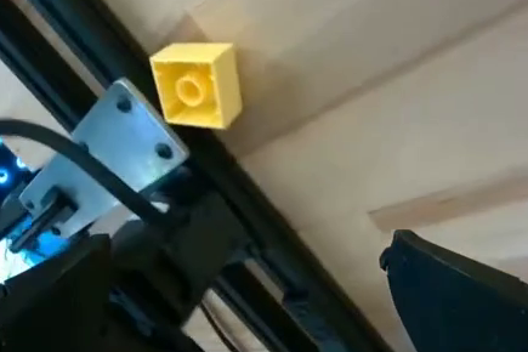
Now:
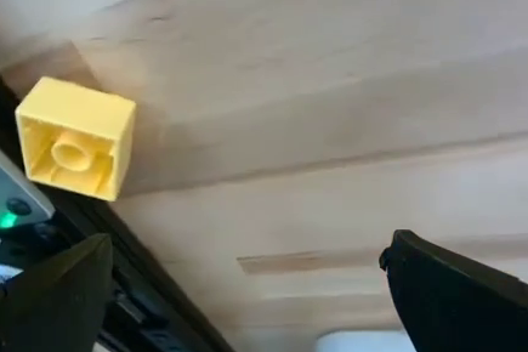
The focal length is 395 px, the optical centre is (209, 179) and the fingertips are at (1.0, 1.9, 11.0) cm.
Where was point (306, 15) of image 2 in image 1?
out of view
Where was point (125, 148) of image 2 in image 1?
[231, 87]
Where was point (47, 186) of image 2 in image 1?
[179, 125]
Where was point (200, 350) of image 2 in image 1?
[346, 333]
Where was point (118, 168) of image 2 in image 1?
[221, 94]
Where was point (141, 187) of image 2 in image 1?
[257, 140]
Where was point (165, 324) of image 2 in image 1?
[305, 295]
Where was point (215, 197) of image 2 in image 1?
[323, 133]
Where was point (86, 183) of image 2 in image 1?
[203, 116]
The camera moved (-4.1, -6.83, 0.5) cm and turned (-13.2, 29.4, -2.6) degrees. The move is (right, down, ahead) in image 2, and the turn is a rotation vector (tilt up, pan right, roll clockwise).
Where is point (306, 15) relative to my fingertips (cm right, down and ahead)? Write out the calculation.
In image 1: out of view, so can't triangulate
Depth ≈ 10.4 cm
Right of the camera = (x − centre x) × depth ÷ focal length = (306 − 209) × 10.4 ÷ 395 = 2.6 cm
Down from the camera = (y − centre y) × depth ÷ focal length = (15 − 179) × 10.4 ÷ 395 = -4.3 cm
Offset = (right, down, depth) − fingertips = (2.6, -4.3, 10.4) − (1.0, 1.9, 11.0) = (1.6, -6.2, -0.6) cm
Between the fingers? no
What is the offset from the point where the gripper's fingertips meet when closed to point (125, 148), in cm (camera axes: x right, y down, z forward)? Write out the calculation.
In image 1: (231, 87)
Lens distortion: small
Corrected for the turn = (231, 87) rotated by (13.2, -29.4, 2.6) degrees = (13, -40)
Disparity in y = -40 − 148 = -188 px
Pixels from centre = -40 − 179 = -219 px
Depth = (focal length × move down − pixels from centre × move ahead) ÷ disparity = (395 × (-6.83) − (-219) × 0.5) ÷ (-188) = (-2697.85 − (-109.5)) ÷ (-188) = -2588.35 ÷ (-188) = 13.8 cm
Right of the camera = (x − centre x) × depth ÷ focal length = (125 − 209) × 13.8 ÷ 395 = -2.9 cm
Down from the camera = (y − centre y) × depth ÷ focal length = (148 − 179) × 13.8 ÷ 395 = -1.1 cm
Offset = (right, down, depth) − fingertips = (-2.9, -1.1, 13.8) − (1.0, 1.9, 11.0) = (-3.9, -3.0, 2.8) cm
Between the fingers? no
